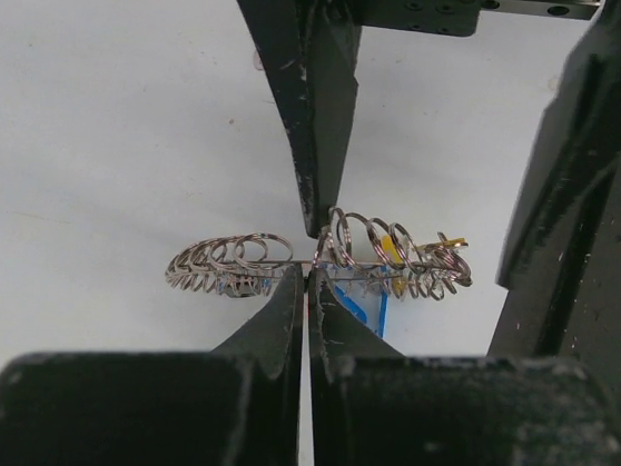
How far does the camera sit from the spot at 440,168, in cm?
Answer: Approx. 33 centimeters
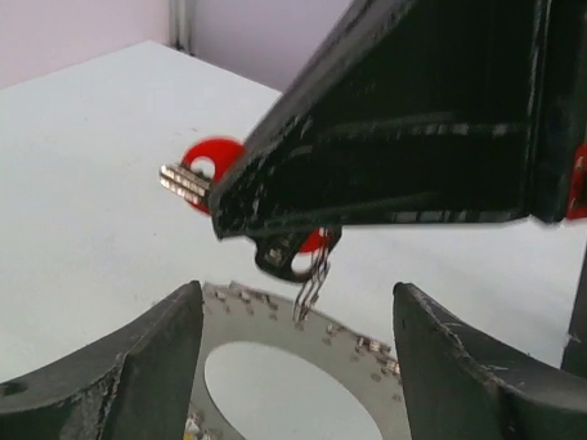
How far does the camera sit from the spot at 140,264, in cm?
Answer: Approx. 44 centimeters
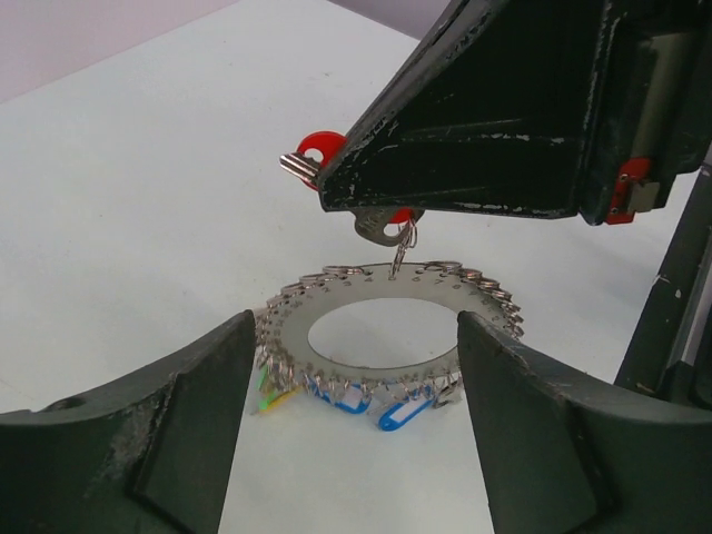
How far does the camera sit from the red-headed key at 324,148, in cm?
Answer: Approx. 14 centimeters
